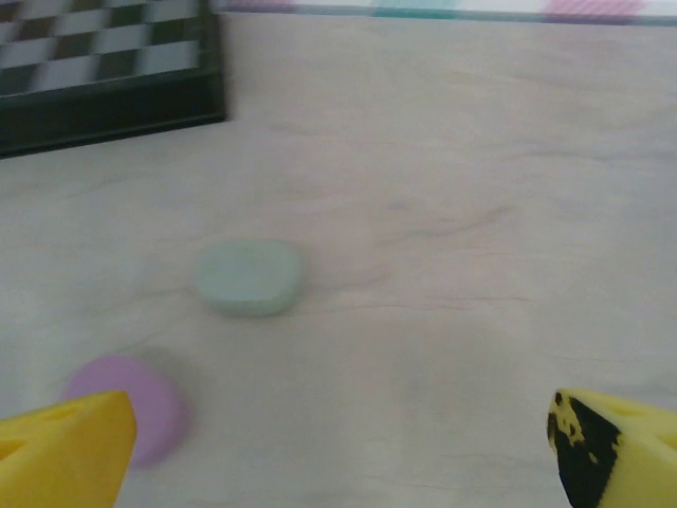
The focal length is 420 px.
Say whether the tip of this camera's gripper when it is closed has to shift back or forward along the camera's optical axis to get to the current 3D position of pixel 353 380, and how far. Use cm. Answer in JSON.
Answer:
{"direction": "forward", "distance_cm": 12.4}

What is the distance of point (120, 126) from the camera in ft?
1.092

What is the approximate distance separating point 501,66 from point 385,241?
0.735 feet

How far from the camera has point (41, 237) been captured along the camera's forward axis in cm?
28.4

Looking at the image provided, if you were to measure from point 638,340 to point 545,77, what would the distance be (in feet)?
0.791

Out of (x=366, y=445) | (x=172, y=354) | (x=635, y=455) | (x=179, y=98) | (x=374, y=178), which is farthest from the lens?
(x=179, y=98)

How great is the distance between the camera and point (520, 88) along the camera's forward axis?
0.350 meters

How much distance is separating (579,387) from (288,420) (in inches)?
5.82

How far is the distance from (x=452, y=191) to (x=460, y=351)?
0.384 feet

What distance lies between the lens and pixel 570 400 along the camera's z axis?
0.085 metres

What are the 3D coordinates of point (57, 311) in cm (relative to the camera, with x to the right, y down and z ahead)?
(-16.7, 3.4, 25.0)

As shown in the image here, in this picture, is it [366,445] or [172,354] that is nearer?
[366,445]

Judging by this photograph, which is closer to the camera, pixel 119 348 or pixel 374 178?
pixel 119 348

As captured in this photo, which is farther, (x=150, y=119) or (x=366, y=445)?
(x=150, y=119)

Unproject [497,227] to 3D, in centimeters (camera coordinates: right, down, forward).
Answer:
(10.6, -1.8, 26.8)

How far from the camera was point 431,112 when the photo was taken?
33.6 cm

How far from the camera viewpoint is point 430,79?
0.362m

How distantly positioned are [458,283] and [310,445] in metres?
0.123

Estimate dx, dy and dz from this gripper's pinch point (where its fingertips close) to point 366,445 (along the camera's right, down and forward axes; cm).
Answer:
(1.4, 5.6, 10.6)

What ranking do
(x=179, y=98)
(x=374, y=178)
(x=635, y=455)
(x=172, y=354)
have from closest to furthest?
(x=635, y=455) → (x=172, y=354) → (x=374, y=178) → (x=179, y=98)

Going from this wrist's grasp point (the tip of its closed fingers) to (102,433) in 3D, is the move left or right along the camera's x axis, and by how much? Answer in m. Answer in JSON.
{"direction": "left", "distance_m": 0.048}

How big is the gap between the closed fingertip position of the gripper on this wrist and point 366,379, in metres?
0.129

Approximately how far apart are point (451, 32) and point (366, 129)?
0.169m

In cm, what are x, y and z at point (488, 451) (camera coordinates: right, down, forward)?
(7.3, 9.2, 19.5)

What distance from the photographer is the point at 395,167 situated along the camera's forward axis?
303 mm

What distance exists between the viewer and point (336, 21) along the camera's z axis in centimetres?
43.1

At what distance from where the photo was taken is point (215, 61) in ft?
1.042
